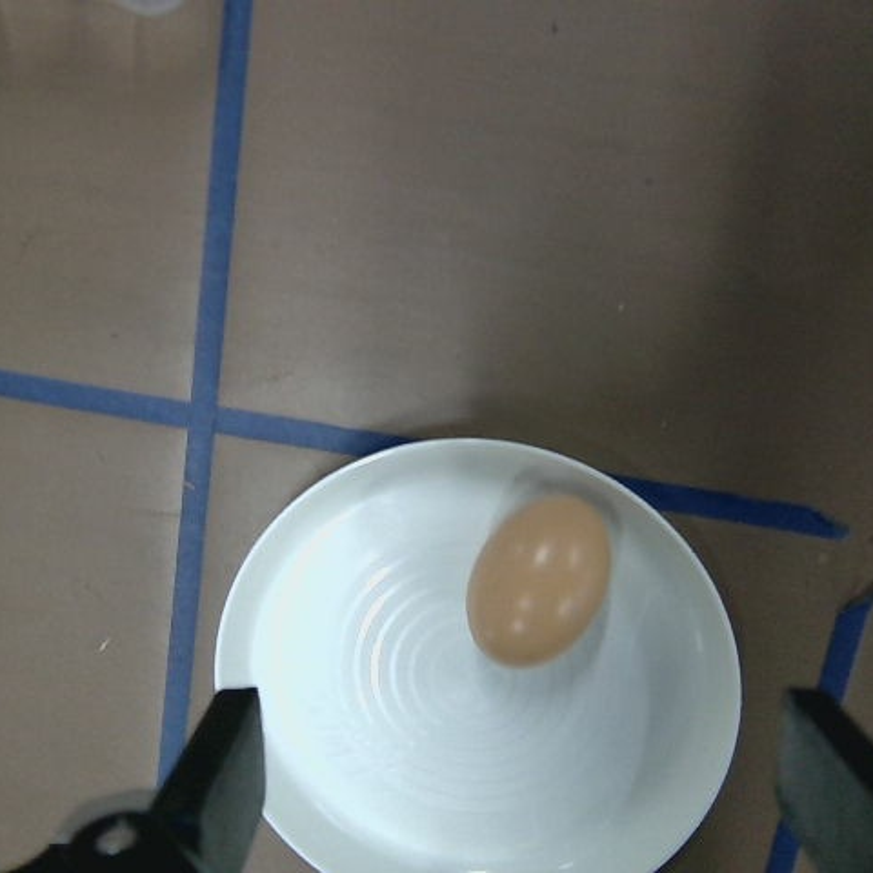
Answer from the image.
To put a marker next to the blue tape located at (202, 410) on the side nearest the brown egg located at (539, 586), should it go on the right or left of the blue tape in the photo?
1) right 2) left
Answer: 1
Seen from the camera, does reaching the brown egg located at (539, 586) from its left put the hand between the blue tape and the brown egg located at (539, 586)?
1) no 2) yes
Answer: 2
